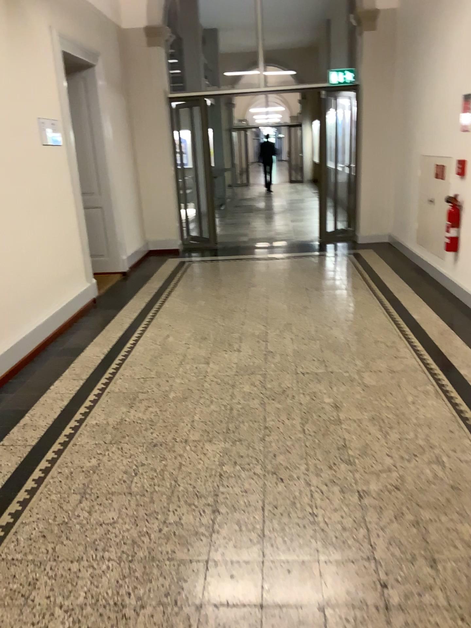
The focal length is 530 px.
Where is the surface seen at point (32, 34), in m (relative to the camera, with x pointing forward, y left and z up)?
(4.23, 1.65, 2.24)

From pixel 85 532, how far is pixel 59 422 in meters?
1.00

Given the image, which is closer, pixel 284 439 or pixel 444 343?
pixel 284 439

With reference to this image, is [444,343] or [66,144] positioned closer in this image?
[444,343]

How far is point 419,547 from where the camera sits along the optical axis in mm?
1929

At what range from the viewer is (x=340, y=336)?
4.01 meters

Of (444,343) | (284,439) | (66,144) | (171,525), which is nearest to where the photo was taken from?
(171,525)

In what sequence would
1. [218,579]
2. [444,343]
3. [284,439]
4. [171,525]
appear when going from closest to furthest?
1. [218,579]
2. [171,525]
3. [284,439]
4. [444,343]

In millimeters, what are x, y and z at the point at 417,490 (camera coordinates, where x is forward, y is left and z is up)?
(2230, -767, -758)

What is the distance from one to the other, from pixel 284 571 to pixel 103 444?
4.09 feet

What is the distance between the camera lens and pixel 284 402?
3.06m

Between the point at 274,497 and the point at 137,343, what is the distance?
2.19m

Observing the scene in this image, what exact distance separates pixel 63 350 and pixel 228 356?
4.31 ft

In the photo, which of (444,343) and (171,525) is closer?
(171,525)

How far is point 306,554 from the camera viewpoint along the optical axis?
192 centimetres

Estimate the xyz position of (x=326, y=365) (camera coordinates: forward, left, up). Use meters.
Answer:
(3.53, -0.60, -0.36)

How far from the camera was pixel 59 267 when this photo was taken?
457 cm

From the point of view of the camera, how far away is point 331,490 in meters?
2.26

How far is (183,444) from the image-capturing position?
268cm

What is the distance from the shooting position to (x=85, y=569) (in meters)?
1.91

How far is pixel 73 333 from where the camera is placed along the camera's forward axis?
175 inches

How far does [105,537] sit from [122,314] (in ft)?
9.84

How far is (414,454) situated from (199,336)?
2.11m
